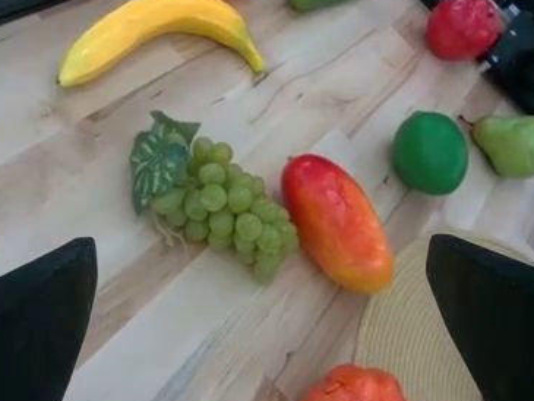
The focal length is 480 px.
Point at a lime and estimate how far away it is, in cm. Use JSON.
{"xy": [430, 151], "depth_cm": 44.3}
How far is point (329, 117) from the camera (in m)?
0.473
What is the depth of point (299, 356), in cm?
34.4
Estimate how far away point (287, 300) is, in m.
0.360
